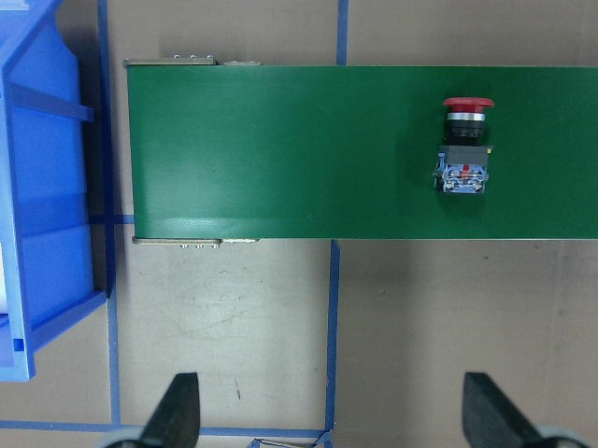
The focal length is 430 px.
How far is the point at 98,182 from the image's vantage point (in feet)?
1.451

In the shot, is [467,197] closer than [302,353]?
Yes

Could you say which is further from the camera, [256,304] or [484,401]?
[256,304]

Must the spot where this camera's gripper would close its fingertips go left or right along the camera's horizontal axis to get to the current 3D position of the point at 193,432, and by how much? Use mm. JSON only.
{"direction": "left", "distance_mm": 47}

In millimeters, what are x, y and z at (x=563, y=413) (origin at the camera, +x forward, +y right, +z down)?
(472, 286, 209)

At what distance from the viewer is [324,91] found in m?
0.369

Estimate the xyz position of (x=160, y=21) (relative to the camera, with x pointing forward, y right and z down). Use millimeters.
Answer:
(422, -140, -198)

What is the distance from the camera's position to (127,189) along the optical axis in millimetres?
443

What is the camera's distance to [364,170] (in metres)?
0.379

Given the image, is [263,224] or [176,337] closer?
[263,224]

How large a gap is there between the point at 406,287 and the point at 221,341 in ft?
0.673

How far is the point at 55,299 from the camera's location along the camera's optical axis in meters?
0.379

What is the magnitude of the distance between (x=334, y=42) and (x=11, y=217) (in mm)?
318

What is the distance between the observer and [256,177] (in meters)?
0.380

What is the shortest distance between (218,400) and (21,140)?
0.319 m

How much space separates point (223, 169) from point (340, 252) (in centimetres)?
15.1

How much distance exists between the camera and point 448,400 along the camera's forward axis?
471 millimetres

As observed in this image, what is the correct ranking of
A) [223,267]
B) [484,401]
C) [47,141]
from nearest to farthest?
[484,401], [47,141], [223,267]

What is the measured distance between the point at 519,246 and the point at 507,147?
0.128 m

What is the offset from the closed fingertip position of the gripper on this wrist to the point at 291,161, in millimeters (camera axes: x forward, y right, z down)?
(218, -22, -113)

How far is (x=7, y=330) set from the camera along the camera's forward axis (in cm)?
37.8

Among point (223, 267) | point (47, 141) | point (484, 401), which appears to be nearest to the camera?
point (484, 401)

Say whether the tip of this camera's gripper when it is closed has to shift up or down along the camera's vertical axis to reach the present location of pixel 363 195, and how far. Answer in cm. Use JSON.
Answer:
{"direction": "up", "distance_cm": 8.3}

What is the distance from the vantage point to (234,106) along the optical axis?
1.218 feet

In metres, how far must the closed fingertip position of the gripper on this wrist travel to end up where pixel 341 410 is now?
0.346

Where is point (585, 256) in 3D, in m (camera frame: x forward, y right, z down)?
(0.450, 0.295, 0.035)

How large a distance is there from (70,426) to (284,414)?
0.780 ft
